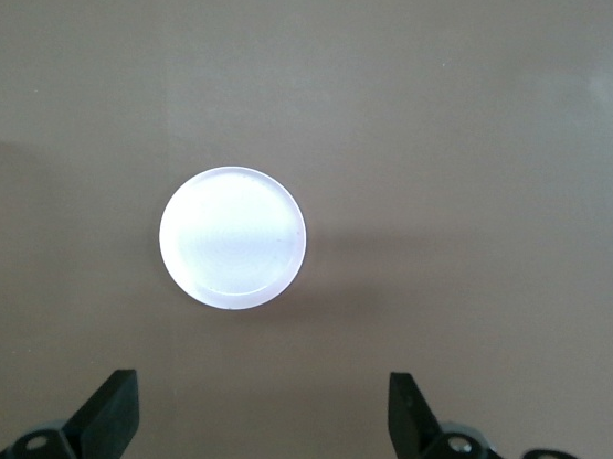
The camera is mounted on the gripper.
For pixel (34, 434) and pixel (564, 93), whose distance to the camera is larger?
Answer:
pixel (564, 93)
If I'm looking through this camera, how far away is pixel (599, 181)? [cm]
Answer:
about 58.0 cm
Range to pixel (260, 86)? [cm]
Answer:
about 53.0 cm
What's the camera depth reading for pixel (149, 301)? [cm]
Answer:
about 56.6 cm
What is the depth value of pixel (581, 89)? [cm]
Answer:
about 55.8 cm
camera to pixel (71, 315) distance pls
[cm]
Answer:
about 56.2 cm
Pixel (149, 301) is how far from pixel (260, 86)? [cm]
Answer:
about 31.6 cm
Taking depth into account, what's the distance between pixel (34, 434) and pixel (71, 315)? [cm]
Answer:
about 51.3 cm
